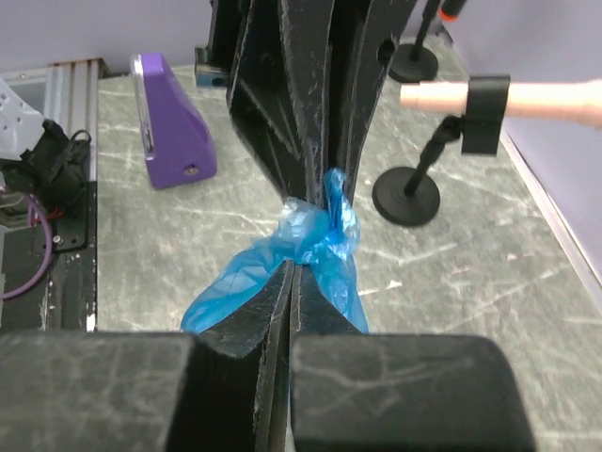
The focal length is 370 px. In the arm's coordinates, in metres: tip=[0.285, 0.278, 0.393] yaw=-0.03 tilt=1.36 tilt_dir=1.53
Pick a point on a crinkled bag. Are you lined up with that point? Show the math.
Crinkled bag: at (314, 237)
Spot straight below the gripper: (287, 372)
Offset right in the picture ~ 0.007 m
Offset up in the picture ~ 0.009 m
Picture right, in the arm's axes = (cos(yaw), sin(yaw)) = (cos(-0.03), sin(-0.03)) = (1.000, -0.030)
Picture up, in the arm's axes = (-sin(yaw), cos(yaw)) = (0.030, 1.000)
Move = offset right * picture right + offset up * picture up = 0.007 * (1.000, -0.030) + 0.009 * (0.030, 1.000) = (0.007, 0.009) m
Goal = tip + move = (0.285, 0.278) + (0.007, 0.009) = (0.292, 0.287) m
Length of the move = sqrt(0.007**2 + 0.009**2) = 0.011 m
Lined up (within 0.02 m)? 0.011 < 0.02, so yes
